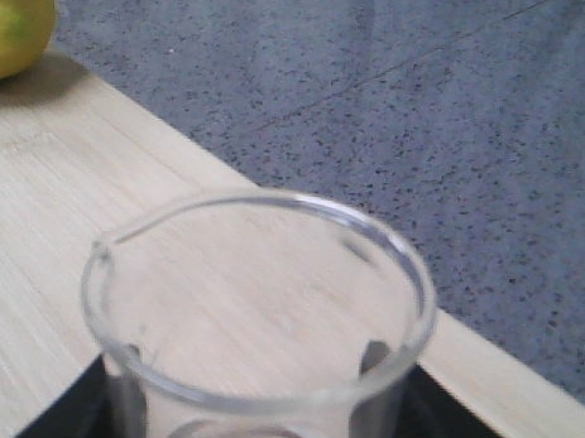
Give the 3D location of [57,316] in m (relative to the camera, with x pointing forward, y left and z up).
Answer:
(0.159, 0.062, -0.025)

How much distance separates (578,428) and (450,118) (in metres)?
0.166

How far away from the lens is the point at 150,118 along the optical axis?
0.782 feet

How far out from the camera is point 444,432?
0.085 meters

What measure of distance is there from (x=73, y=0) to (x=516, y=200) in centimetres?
30.0

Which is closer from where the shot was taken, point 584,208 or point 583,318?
point 583,318

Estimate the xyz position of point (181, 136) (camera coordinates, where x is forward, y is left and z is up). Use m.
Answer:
(0.228, 0.041, 0.031)

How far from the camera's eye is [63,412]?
8.7 cm

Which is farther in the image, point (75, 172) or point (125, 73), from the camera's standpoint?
point (125, 73)

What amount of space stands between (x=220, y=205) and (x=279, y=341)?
1.02 inches

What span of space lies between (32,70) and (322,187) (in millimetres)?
140

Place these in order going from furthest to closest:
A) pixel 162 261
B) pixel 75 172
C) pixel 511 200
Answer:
pixel 511 200
pixel 75 172
pixel 162 261

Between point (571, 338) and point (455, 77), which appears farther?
point (455, 77)

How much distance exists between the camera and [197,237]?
105mm

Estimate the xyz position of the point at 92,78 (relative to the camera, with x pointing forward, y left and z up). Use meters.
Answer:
(0.264, 0.086, 0.061)

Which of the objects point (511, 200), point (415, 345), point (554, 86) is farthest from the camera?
point (554, 86)

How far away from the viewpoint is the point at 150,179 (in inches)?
8.14

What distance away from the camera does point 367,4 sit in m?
0.383

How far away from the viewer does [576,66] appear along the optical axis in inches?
12.47

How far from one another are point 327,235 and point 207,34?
259mm

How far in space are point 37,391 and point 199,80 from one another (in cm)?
19.7

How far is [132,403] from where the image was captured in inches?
3.95

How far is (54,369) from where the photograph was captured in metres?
0.147
